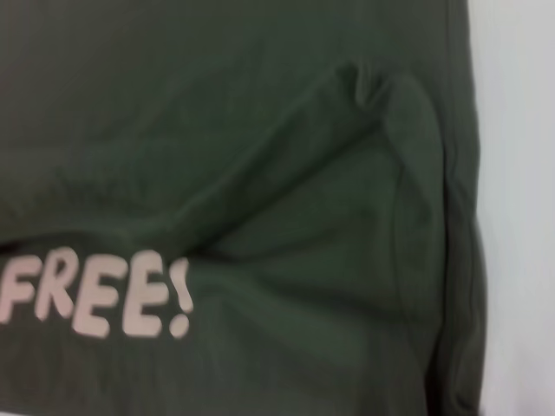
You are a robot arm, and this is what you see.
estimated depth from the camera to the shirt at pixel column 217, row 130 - 14.3in.
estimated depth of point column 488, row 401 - 9.6in.
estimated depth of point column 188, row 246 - 13.3in.
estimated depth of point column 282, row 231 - 12.3in.
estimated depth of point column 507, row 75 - 11.5in.
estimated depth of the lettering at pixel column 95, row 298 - 14.0in.
